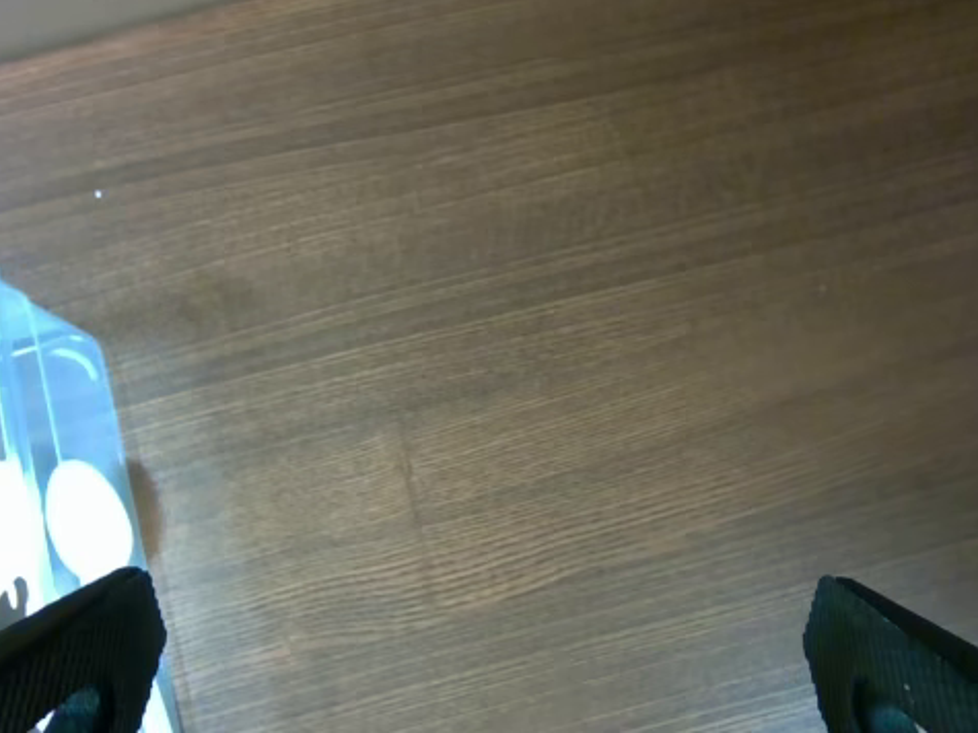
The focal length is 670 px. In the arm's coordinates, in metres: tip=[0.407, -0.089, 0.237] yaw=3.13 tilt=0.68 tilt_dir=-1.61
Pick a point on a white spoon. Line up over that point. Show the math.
White spoon: pixel (91, 536)
Going straight down, the gripper lands at: (471, 551)
Error right in the picture ≈ -0.184 m
Error up in the picture ≈ 0.005 m
Picture right, in the arm's axes = (cos(yaw), sin(yaw)) = (cos(3.13), sin(3.13)) = (-1.000, 0.012)
Picture up, in the arm's axes = (-sin(yaw), cos(yaw)) = (-0.012, -1.000)
Move = error right × picture right + error up × picture up = -0.184 × (-1.000, 0.012) + 0.005 × (-0.012, -1.000) = (0.184, -0.007) m
Target = tip + move = (0.407, -0.089) + (0.184, -0.007) = (0.591, -0.096) m
Distance to move = √(0.184² + (-0.007)²) = 0.184 m
Lined up before the move (within 0.02 m)? 0.184 ≥ 0.02, so no
